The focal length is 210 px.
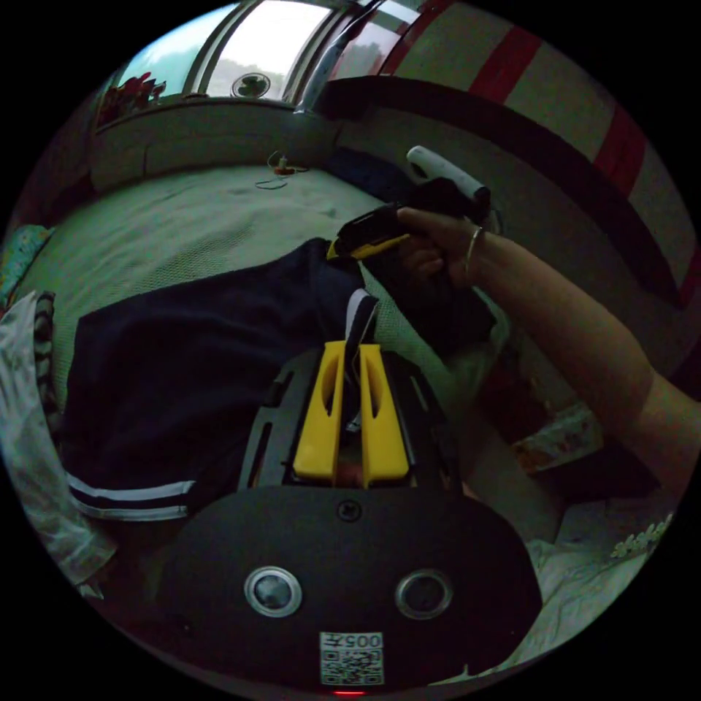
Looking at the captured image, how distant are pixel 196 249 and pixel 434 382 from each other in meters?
0.588

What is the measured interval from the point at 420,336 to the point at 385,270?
7.35 inches

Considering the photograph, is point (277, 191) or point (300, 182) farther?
point (300, 182)

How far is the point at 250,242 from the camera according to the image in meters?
0.409

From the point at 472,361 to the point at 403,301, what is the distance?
245 millimetres

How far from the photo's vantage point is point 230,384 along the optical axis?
0.247 meters

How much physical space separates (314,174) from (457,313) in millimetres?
1334

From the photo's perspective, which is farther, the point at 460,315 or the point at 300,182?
the point at 300,182

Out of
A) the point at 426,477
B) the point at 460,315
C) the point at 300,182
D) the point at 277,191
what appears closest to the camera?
the point at 426,477

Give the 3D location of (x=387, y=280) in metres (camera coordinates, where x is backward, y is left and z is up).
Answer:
(-0.467, -0.083, 0.181)

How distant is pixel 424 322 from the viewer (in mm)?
436

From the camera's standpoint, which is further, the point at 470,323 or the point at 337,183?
the point at 337,183

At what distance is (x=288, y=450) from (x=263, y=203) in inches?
31.66

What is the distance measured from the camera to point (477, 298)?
1.808 ft

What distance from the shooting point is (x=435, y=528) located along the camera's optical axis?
0.041 metres

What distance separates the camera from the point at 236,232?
16.36 inches

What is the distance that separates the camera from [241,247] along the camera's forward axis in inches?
15.37

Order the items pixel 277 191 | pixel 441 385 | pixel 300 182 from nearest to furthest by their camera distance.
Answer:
1. pixel 441 385
2. pixel 277 191
3. pixel 300 182

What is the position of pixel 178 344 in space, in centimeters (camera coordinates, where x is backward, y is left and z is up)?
(-23.6, 25.7, 1.7)

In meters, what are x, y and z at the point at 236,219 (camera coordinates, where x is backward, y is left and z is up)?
(-0.445, 0.327, 0.385)

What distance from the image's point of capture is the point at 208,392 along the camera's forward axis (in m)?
0.229

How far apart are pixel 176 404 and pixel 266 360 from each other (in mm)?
143

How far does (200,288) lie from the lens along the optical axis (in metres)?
0.293
